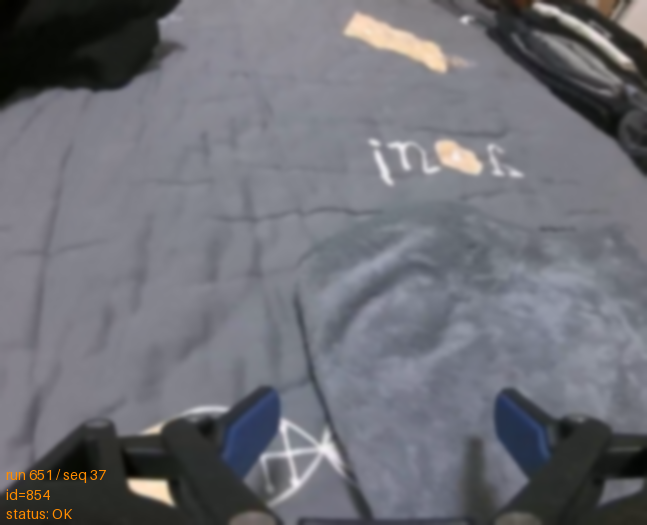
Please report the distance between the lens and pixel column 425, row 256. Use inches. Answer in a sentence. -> The distance from the camera to pixel column 425, row 256 is 9.3 in.
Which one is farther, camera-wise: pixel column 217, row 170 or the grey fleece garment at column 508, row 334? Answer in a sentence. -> Of pixel column 217, row 170 and the grey fleece garment at column 508, row 334, the more remote from the camera is pixel column 217, row 170.
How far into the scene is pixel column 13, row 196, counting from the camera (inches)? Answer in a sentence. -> The camera depth at pixel column 13, row 196 is 10.5 in.
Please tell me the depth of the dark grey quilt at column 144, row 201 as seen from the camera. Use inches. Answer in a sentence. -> The dark grey quilt at column 144, row 201 is at a depth of 11.7 in.
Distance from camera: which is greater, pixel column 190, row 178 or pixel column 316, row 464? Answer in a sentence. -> Of pixel column 190, row 178 and pixel column 316, row 464, the one with the larger depth is pixel column 190, row 178.
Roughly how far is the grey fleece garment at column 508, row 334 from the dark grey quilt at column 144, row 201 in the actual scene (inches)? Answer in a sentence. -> Measured in 3D, the distance from the grey fleece garment at column 508, row 334 to the dark grey quilt at column 144, row 201 is 9.7 in.
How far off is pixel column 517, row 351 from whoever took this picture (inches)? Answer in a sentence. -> Pixel column 517, row 351 is at a depth of 8.3 in.
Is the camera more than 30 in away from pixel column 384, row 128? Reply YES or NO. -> NO
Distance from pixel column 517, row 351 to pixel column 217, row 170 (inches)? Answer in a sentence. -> A string stretched from pixel column 217, row 170 to pixel column 517, row 351 would measure 9.9 in.
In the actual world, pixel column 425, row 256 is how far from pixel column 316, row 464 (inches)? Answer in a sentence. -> Taking depth into account, pixel column 425, row 256 and pixel column 316, row 464 are 4.7 in apart.
